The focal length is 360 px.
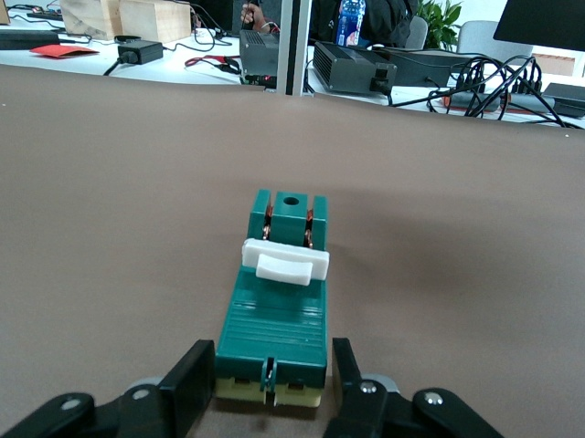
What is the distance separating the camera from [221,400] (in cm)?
14.3

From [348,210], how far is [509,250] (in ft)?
0.392

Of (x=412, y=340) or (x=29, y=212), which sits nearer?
(x=412, y=340)

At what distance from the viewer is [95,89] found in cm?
49.5

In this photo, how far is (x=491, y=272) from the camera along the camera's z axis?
9.10 inches

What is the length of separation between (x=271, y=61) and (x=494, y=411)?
64.8cm

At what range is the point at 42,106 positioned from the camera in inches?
16.56

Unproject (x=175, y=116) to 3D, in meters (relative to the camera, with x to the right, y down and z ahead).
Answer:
(-0.145, -0.130, 0.430)

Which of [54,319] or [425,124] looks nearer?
[54,319]

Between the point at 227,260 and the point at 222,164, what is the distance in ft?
0.454

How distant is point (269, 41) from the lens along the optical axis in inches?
27.89

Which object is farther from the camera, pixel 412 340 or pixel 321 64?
pixel 321 64

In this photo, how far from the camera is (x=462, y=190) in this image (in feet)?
1.093

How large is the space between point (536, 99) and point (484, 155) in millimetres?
334

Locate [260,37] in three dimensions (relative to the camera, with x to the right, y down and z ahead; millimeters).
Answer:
(-74, -386, 733)

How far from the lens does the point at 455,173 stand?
0.364 m

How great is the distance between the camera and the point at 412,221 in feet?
0.906
